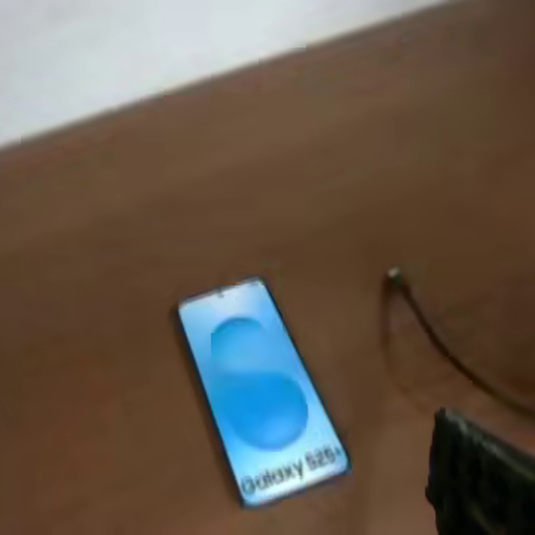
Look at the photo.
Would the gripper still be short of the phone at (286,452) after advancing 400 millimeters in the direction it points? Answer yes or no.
no
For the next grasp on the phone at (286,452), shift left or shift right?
right
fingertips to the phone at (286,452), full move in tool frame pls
right 49 millimeters, then down 176 millimeters, then forward 161 millimeters
